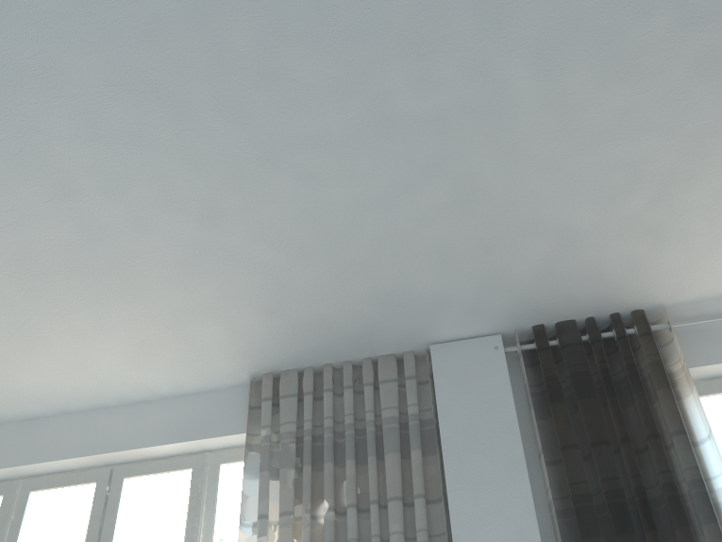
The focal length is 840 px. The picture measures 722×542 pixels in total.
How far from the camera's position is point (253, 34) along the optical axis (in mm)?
3094

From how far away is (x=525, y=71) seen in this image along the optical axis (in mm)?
3239

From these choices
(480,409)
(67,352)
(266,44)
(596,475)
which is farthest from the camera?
(67,352)

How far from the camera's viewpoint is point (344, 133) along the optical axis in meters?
3.42

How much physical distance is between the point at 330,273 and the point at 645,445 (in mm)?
1665

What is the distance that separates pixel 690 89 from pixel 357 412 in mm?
2171

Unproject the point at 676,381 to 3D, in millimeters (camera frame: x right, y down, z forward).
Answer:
(1536, 540, 4036)

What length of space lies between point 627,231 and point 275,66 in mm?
1784

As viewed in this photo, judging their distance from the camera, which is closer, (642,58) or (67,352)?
(642,58)

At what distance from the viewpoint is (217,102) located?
10.8ft

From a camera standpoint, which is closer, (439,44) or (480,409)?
(439,44)

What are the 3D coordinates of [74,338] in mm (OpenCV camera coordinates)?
(-1452, 343, 4245)

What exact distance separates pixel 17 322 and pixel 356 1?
236cm

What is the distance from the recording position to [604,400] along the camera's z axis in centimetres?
400

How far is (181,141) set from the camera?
3415mm

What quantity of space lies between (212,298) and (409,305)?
964mm

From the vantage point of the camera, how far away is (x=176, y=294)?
159 inches

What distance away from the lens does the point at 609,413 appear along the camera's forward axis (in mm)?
3943

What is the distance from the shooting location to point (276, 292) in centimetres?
406

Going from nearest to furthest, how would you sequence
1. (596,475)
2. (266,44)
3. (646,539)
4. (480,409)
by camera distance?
(266,44) → (646,539) → (596,475) → (480,409)

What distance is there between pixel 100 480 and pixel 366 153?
2345 millimetres

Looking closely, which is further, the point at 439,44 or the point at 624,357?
the point at 624,357

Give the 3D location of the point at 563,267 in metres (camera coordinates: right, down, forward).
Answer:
(0.97, -0.02, 4.01)
